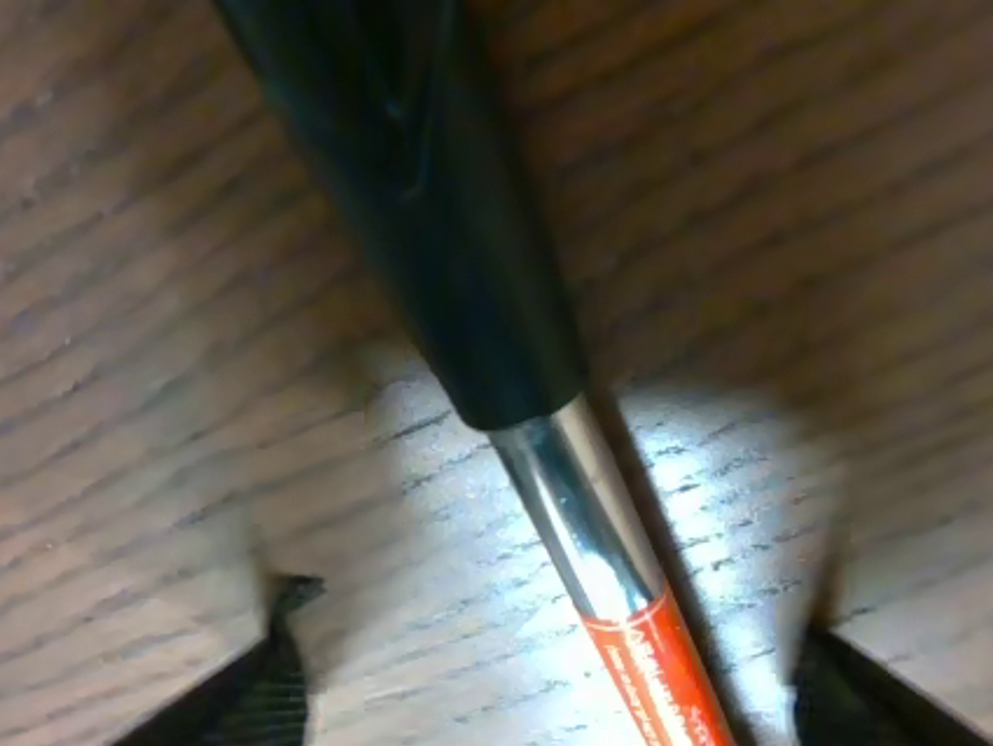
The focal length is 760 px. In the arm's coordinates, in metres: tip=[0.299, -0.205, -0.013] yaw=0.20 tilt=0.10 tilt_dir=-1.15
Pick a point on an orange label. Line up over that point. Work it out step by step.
Orange label: at (664, 700)
Spot straight below the gripper: (542, 676)
Gap right in the picture ≈ 0.014 m
Gap up in the picture ≈ 0.006 m (as if seen from straight overhead; perspective puts the point's pixel below the landing spot)
Picture right, in the arm's axes = (cos(yaw), sin(yaw)) = (cos(0.20), sin(0.20)) = (0.980, 0.199)
Picture up, in the arm's axes = (-sin(yaw), cos(yaw)) = (-0.199, 0.980)
Move = gap right × picture right + gap up × picture up = 0.014 × (0.980, 0.199) + 0.006 × (-0.199, 0.980) = (0.013, 0.009) m
Goal = tip + move = (0.299, -0.205) + (0.013, 0.009) = (0.312, -0.196) m
Length of the move = √(0.013² + 0.009²) = 0.016 m
Lined up to begin with (within 0.02 m)? 0.016 < 0.02, so yes
